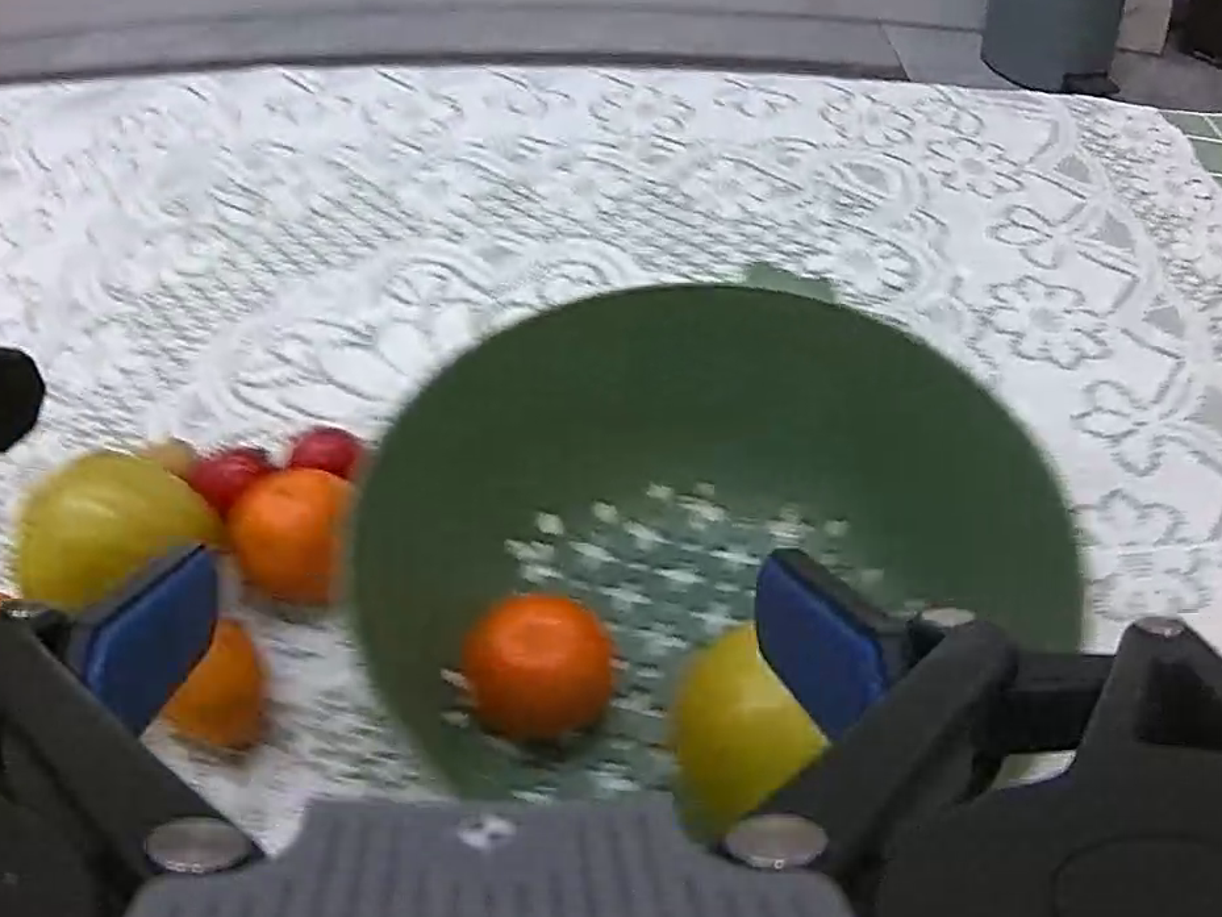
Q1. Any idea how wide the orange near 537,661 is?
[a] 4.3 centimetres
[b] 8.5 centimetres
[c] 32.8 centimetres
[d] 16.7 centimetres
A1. [a]

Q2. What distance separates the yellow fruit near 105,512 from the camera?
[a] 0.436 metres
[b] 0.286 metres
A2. [b]

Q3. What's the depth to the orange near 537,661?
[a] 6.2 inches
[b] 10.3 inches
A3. [b]

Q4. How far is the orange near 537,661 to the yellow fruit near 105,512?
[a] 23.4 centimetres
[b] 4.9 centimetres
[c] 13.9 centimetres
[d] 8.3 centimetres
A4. [c]

